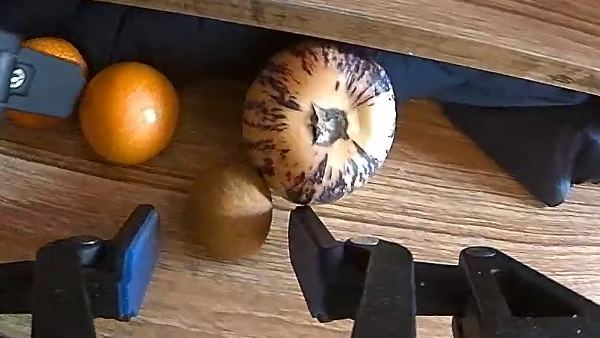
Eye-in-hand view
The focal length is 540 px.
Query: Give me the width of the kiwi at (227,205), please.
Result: The true width of the kiwi at (227,205) is 1.1 in.
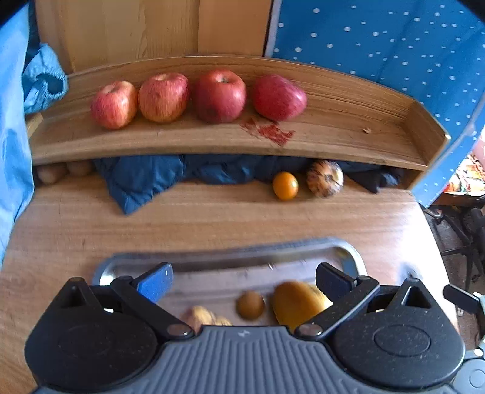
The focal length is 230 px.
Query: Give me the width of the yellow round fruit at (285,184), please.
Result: The true width of the yellow round fruit at (285,184) is 1.3 in.
